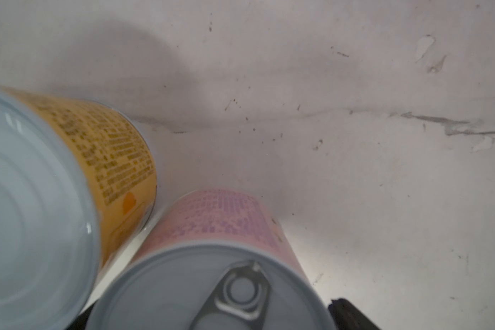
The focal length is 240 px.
How much left-right adjustment before the fingers are lined up with the flat-lidded can near (x=212, y=318) (millimeters)? 4 mm to the left
